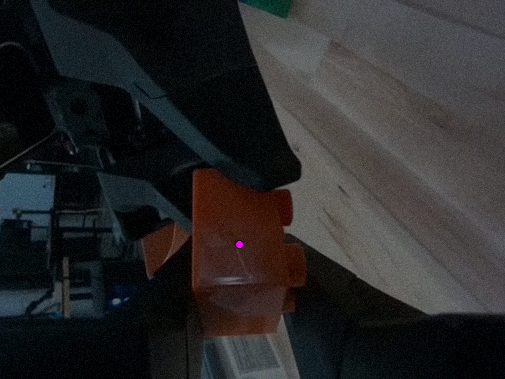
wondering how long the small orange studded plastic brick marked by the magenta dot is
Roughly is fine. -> 4 centimetres
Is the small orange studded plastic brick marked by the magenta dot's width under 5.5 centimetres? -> yes
